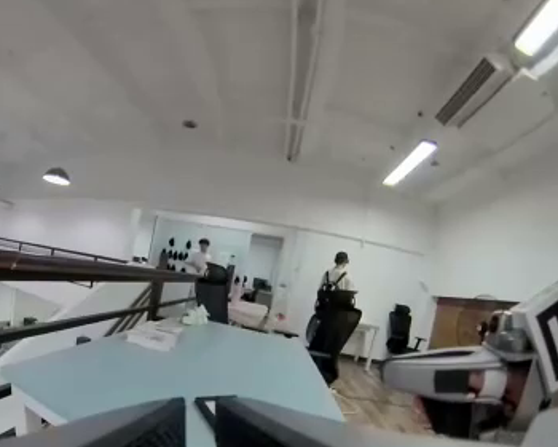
Calculate the distance from the spot at pixel (169, 118) to the tabletop at pixel (169, 372). Reply in plain English.
Answer:
The actual distance between the spot at pixel (169, 118) and the tabletop at pixel (169, 372) is close to 4.17 metres.
Estimate how far from the lens the spot at pixel (85, 83) is. Reply in plain English.
Answer:
The estimated depth of the spot at pixel (85, 83) from the camera is 2.68 metres.
delta depth the spot at pixel (372, 146) vs the tabletop at pixel (169, 372)? Reply in plain English.
Answer:
The depth offset of the spot at pixel (372, 146) relative to the tabletop at pixel (169, 372) is 3.31 metres.
Let me know the depth of the spot at pixel (265, 130). Reply in plain English.
Answer:
Measured from the camera, the spot at pixel (265, 130) is 3.96 metres away.
